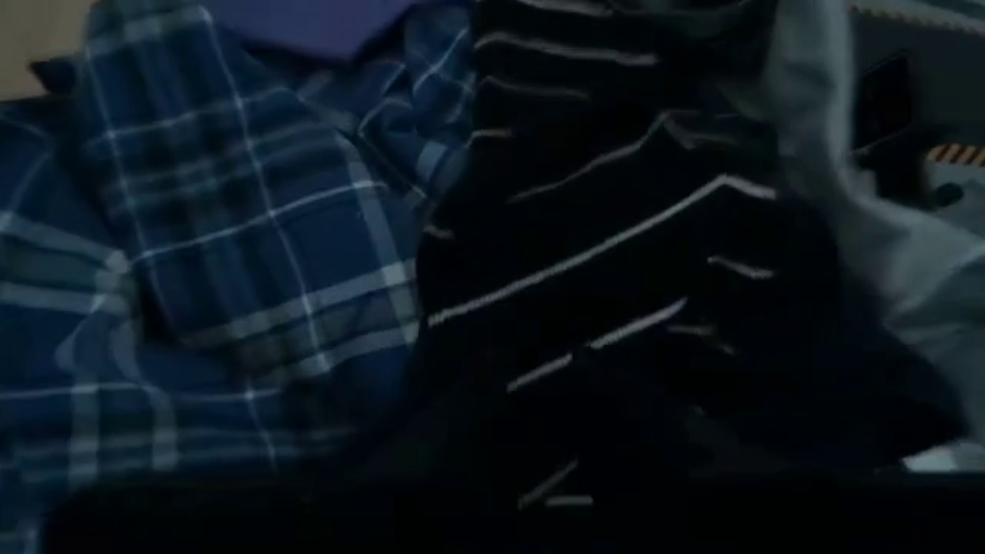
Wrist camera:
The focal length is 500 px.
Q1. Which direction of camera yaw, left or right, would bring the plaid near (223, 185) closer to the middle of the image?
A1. Left.

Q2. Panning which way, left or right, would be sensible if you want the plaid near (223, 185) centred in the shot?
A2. Left.

